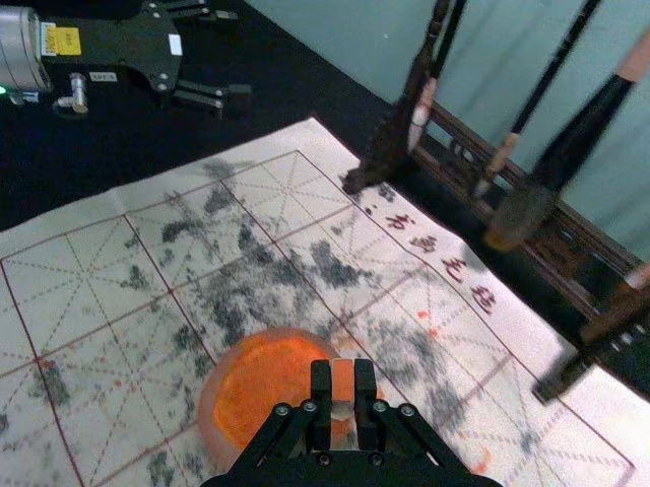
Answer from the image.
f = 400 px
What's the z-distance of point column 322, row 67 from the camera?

58.5 centimeters

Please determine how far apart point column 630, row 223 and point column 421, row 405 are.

26.7 centimeters

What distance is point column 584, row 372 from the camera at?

27.6 centimeters

